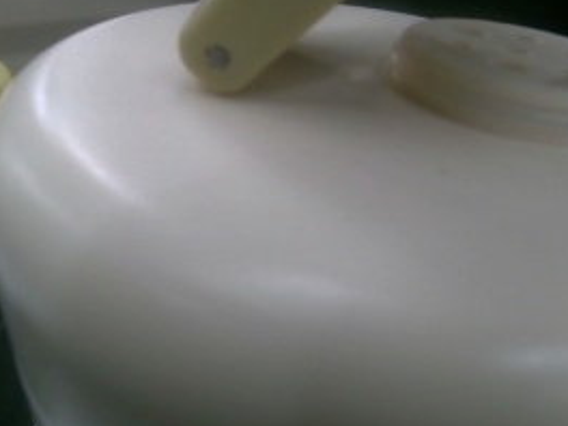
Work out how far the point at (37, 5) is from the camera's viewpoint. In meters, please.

1.159 m

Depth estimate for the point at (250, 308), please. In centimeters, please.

4.1 cm

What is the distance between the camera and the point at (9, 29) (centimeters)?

114.6 cm

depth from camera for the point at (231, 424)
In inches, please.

1.6 in

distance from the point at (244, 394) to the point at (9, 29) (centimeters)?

140.3 cm

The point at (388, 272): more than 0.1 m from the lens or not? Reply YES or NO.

NO

